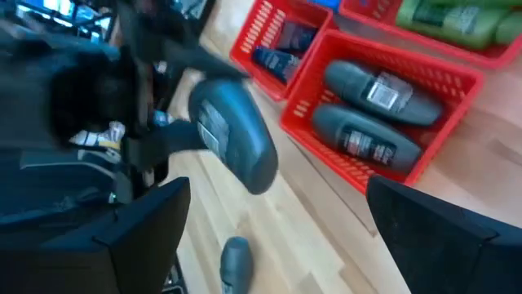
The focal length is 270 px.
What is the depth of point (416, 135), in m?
0.237
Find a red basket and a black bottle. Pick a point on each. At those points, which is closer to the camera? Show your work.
Red basket: at (453, 82), depth ≈ 19.3 cm
Black bottle: at (369, 88), depth ≈ 24.2 cm
Comparison: 19.3 < 24.2
Closer to the camera: red basket
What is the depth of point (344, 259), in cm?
27.8
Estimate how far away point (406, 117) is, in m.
0.230
